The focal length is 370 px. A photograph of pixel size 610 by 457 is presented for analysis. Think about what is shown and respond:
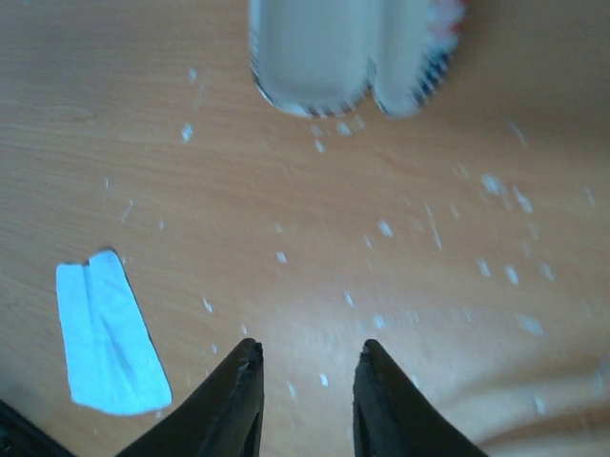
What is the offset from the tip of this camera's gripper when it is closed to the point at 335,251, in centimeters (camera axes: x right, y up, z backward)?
(1.6, 1.8, -11.8)

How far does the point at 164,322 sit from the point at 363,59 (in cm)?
23.0

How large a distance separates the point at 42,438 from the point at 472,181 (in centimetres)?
47.4

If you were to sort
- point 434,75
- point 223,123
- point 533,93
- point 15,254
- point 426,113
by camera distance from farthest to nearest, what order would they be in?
1. point 15,254
2. point 223,123
3. point 426,113
4. point 533,93
5. point 434,75

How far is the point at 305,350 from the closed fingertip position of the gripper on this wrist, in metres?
0.142

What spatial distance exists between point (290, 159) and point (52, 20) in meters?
0.255

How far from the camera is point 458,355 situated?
0.621 ft

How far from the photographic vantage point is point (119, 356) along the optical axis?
31.0 centimetres

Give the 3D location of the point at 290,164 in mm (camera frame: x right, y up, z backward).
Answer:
(-9, 37, -222)

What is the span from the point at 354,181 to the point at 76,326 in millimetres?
290

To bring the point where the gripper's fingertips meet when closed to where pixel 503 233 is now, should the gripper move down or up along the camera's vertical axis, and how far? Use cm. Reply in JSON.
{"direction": "up", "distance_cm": 2.9}

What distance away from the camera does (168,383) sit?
0.289m

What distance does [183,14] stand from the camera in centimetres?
24.6

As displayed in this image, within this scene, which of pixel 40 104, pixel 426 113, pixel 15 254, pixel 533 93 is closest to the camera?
pixel 533 93

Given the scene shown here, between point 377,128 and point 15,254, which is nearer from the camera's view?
point 377,128

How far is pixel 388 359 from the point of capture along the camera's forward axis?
0.257 ft

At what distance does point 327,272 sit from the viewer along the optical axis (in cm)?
21.8

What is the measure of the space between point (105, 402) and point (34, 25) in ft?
1.097

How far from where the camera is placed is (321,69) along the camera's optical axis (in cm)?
18.5

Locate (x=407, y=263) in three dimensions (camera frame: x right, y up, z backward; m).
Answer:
(0.054, -0.019, -0.196)

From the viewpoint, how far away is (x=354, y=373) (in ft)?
0.712

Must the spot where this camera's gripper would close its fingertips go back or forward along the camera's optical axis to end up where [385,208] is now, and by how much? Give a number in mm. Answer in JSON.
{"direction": "forward", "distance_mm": 103}

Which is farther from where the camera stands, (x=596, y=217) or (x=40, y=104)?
(x=40, y=104)

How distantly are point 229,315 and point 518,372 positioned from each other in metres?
0.172

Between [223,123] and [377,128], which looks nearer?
[377,128]

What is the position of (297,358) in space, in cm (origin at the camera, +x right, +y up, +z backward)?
(-0.4, -8.3, -23.3)

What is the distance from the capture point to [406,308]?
0.199m
